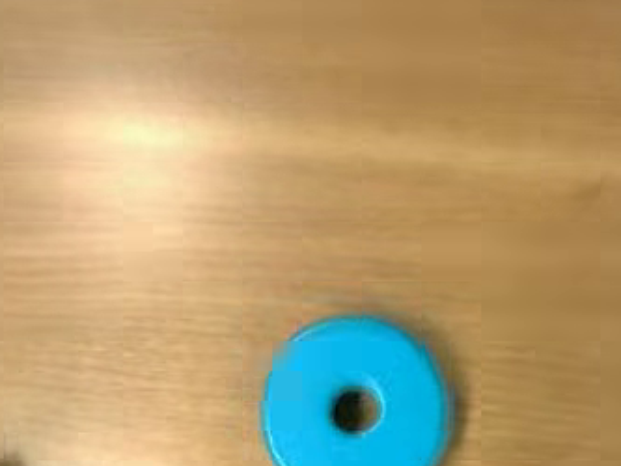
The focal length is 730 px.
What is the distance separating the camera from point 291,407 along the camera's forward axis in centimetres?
23.0

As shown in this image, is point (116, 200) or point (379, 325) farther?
point (116, 200)

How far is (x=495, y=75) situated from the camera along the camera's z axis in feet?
0.89

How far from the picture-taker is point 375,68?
279 millimetres

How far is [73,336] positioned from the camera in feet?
0.87

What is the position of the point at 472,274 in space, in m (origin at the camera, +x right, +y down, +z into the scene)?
(0.057, 0.015, 0.253)

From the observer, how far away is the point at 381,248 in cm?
26.0

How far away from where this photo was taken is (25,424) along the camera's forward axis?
26.0cm

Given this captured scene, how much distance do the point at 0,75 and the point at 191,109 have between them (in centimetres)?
7.9

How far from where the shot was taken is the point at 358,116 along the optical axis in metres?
0.28

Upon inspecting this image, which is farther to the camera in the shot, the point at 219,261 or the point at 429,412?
the point at 219,261

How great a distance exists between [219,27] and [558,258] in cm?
15.6

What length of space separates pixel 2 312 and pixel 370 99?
0.16 m

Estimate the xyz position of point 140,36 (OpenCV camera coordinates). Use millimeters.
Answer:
(-66, -76, 296)

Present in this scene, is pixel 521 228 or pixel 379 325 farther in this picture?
pixel 521 228

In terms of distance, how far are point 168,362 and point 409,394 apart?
0.09m

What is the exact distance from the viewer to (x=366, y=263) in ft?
0.85

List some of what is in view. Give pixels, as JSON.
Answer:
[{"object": "light blue ring", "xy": [316, 461]}]
